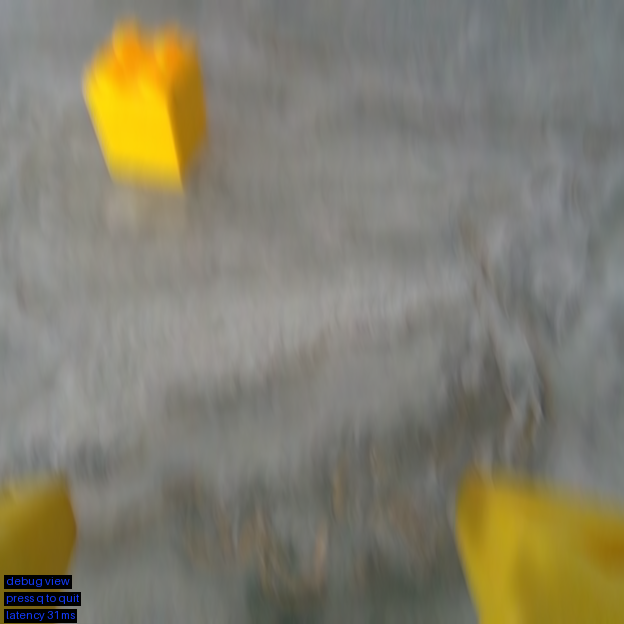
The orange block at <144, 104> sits 175 mm from the camera.
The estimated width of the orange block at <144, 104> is 43 mm.
